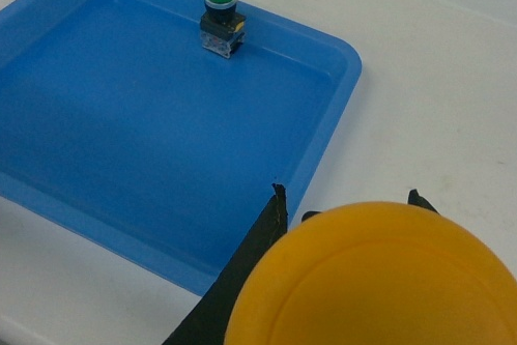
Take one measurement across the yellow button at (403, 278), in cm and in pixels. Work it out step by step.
Actual span ≈ 4.6 cm
Edge pixels: (248, 278), (514, 278)
Apparent span = 514 − 248 = 266 px
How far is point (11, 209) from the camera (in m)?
0.30
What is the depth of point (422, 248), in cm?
6.8
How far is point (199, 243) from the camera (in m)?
0.30
